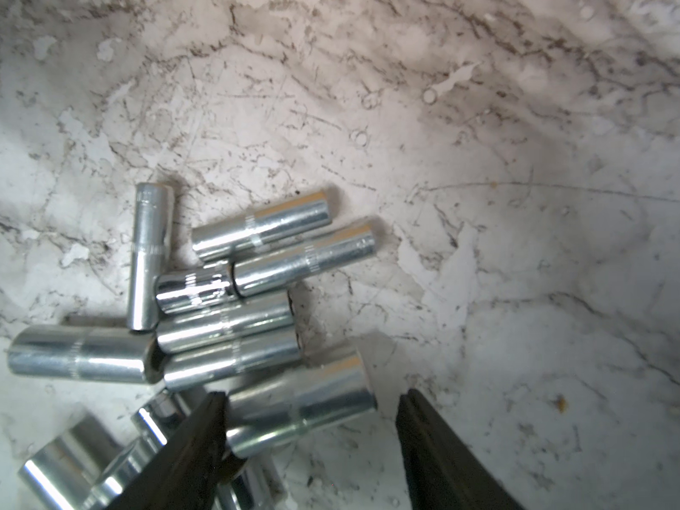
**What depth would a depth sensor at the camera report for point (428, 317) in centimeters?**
10.6 cm

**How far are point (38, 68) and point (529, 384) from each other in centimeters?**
21.3 cm

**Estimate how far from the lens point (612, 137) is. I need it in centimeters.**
10.5 cm

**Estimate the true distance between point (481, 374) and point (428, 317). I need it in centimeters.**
2.6 cm

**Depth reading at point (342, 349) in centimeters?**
10.4 cm

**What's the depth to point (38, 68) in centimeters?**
9.8 cm

